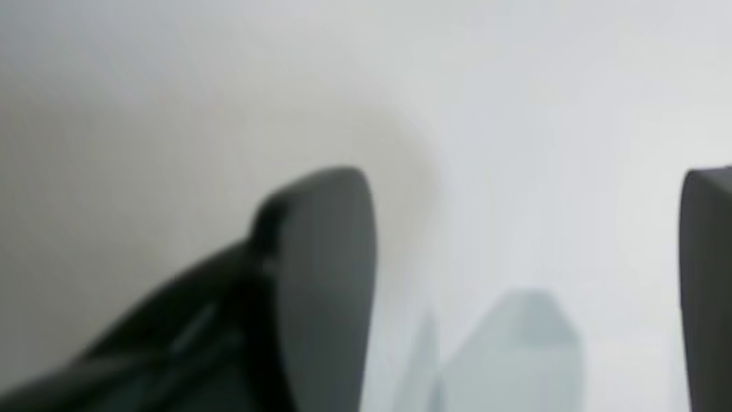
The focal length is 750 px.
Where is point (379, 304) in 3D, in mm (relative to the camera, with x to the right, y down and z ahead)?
(3, 20, 156)

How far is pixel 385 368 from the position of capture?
0.500ft

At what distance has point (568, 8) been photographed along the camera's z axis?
16.9cm

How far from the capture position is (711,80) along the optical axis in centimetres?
16.0

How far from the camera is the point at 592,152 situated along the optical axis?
0.159 meters

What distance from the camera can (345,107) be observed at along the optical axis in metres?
0.169

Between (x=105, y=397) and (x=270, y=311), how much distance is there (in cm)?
2.0

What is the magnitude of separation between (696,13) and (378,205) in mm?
85

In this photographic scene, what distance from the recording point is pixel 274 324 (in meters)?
0.086

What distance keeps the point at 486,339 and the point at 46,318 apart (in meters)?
0.086

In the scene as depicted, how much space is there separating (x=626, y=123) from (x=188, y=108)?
0.094 meters

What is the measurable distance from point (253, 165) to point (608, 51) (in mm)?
81

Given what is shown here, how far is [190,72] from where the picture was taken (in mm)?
176

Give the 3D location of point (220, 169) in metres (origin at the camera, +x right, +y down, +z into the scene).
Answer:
(-0.029, -0.007, 0.169)

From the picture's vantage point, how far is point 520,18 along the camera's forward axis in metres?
0.170

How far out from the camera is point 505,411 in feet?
0.481

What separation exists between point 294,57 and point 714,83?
0.307ft

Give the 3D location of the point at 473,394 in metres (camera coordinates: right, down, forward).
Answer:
(0.022, 0.038, 0.148)
